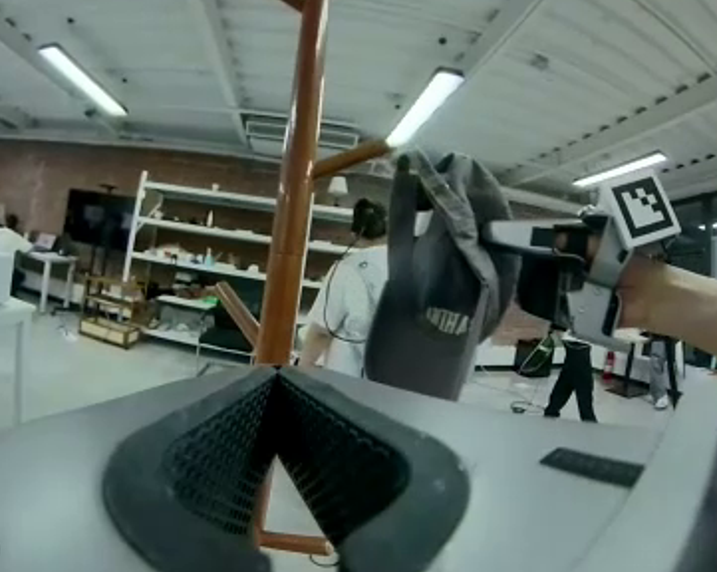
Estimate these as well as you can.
Q: For this image, determine the depth of the spot at 102,157. Measure in meters.
A: 2.81 metres
Q: For this image, determine the depth of the spot at 247,122. Measure in meters.
A: 2.70 metres
Q: For this image, determine the depth of the spot at 509,187. Measure in meters.
A: 4.14 metres
Q: For this image, determine the depth of the spot at 273,108. Measure in meters.
A: 2.70 metres
Q: For this image, determine the depth of the spot at 298,167. Measure in meters.
A: 0.25 metres
Q: For this image, determine the depth of the spot at 70,211. Measure in meters.
A: 2.55 metres
Q: please estimate depth for the spot at 52,285
Measure in meters.
A: 2.78 metres
